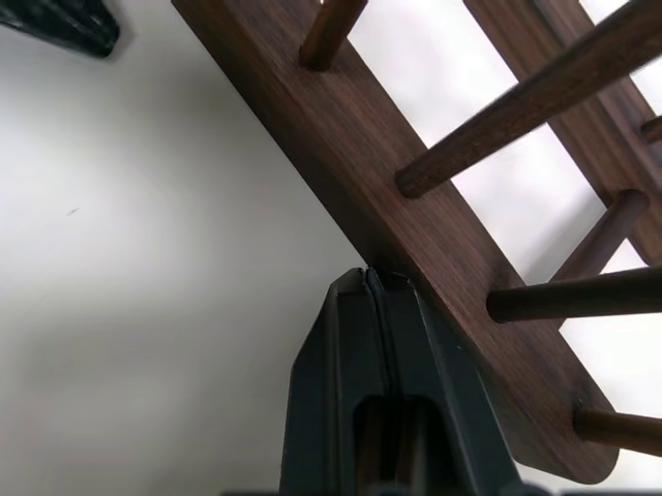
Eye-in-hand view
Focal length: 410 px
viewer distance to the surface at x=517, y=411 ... 3.5 in
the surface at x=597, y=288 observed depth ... 2.7 in
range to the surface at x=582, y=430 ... 3.5 in
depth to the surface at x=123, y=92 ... 3.9 in
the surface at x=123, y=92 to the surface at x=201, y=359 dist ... 2.6 in
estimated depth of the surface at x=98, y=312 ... 3.5 in
